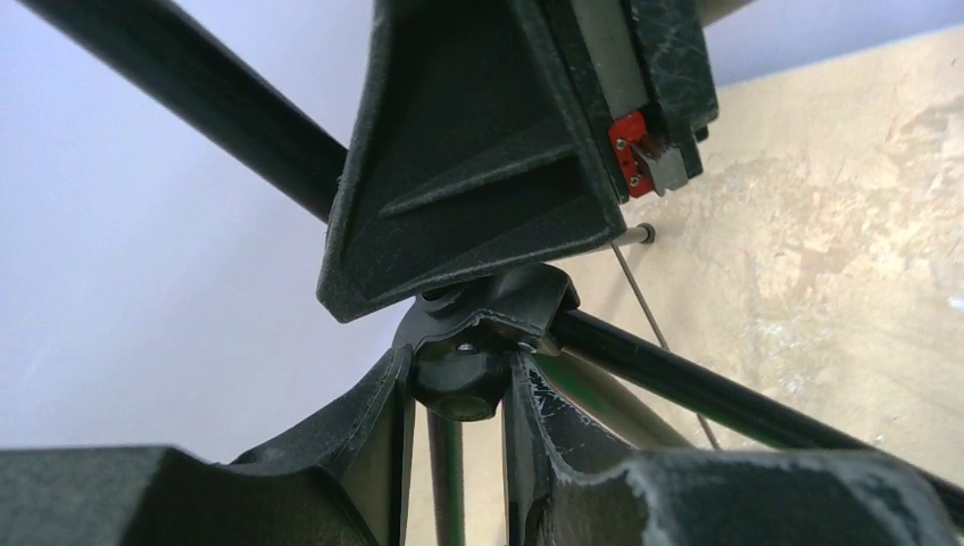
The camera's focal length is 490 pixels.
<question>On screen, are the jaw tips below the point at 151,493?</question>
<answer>No</answer>
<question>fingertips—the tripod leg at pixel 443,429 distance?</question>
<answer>Roughly 2.1 centimetres</answer>
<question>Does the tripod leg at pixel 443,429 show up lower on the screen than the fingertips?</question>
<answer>Yes</answer>
